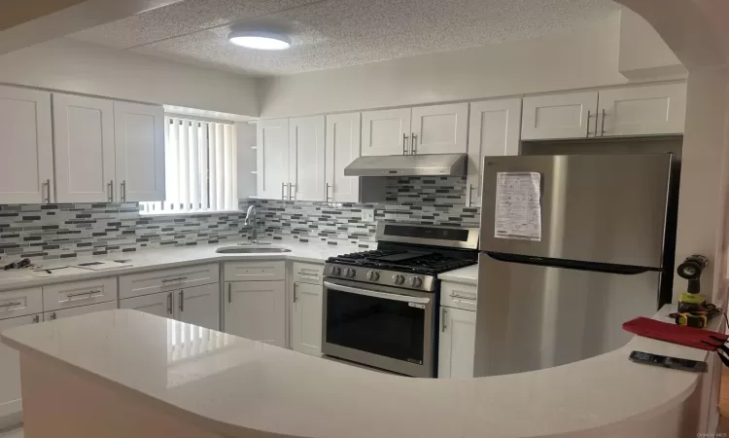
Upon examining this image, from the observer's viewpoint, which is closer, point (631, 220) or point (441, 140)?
point (631, 220)

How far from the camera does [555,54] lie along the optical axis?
3.00 meters

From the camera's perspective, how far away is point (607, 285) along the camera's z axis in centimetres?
244

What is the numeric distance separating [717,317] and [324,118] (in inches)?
117

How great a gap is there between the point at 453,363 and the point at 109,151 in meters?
2.73

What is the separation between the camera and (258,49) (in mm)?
3285

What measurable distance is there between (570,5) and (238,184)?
316 cm

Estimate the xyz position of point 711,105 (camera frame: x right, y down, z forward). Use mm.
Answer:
(1448, -472, 2094)

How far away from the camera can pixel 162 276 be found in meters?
3.51

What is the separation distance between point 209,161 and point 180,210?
53 cm

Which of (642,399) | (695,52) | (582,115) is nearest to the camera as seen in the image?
(642,399)

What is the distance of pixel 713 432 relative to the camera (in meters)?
2.56

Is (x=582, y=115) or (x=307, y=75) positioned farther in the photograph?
(x=307, y=75)

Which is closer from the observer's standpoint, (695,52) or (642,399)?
(642,399)

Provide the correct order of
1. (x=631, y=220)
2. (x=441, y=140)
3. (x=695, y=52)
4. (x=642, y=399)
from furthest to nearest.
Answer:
(x=441, y=140)
(x=631, y=220)
(x=695, y=52)
(x=642, y=399)

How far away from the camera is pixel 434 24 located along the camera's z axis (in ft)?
9.29

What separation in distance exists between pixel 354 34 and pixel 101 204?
2279 millimetres

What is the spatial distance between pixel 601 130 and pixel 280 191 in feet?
8.63

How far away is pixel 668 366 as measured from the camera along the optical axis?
56.3 inches

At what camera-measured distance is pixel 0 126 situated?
9.77 ft

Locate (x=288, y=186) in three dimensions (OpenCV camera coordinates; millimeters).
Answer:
(-664, -283, 4371)

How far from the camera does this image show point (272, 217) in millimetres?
4941

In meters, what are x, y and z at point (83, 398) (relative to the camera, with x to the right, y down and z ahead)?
(-0.82, 0.52, 1.46)
